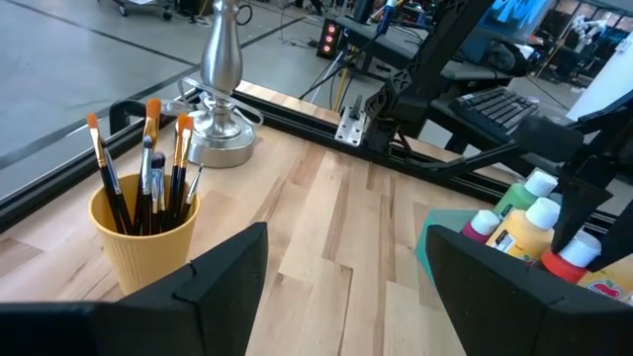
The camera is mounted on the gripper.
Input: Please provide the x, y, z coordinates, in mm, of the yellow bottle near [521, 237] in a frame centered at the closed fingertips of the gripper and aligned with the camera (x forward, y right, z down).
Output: (222, 201, 40)
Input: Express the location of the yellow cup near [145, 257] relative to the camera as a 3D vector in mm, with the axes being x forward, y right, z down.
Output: (251, -137, 60)
